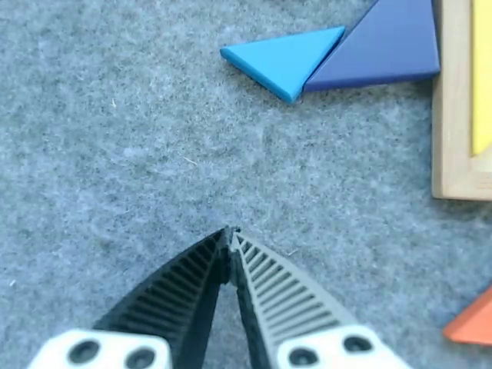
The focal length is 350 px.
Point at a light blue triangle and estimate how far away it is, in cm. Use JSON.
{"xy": [288, 58], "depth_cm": 12.6}
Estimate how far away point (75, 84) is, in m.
0.144
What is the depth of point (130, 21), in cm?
14.3
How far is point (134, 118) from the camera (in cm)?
14.0
